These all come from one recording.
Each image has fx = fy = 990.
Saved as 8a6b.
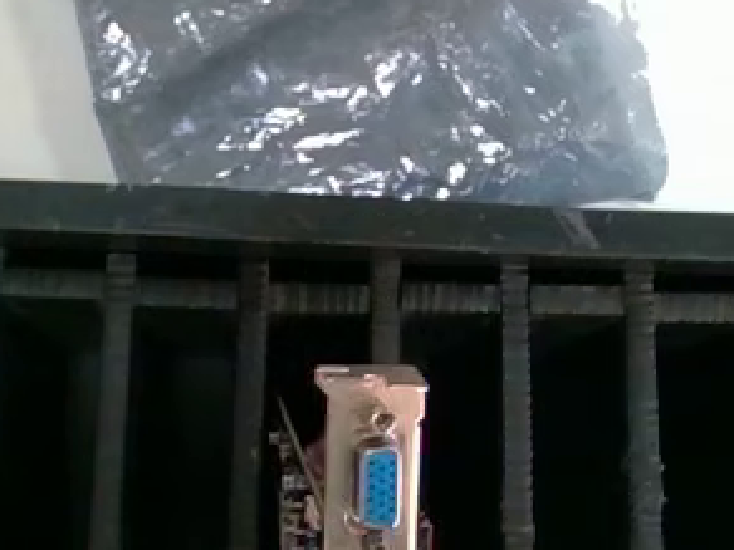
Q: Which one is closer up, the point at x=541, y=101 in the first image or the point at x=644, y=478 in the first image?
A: That's the point at x=644, y=478 in the first image.
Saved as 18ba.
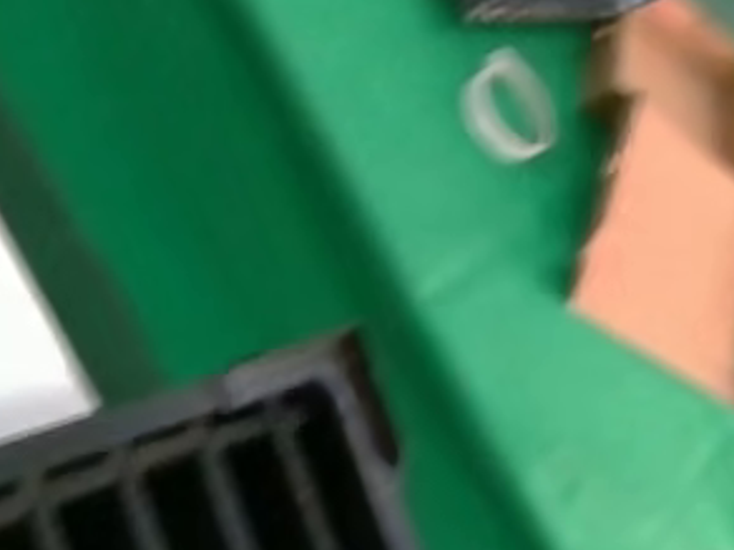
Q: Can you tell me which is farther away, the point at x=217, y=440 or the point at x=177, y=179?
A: Probably the point at x=177, y=179.
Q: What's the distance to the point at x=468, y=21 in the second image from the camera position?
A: I'd estimate 0.887 m.
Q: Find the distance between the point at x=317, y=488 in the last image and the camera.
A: Somewhere near 0.433 m.
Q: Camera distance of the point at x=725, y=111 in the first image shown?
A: Somewhere near 0.468 m.
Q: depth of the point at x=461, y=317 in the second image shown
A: Roughly 0.762 m.
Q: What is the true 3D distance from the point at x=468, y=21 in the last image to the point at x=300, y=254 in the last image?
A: approx 0.273 m
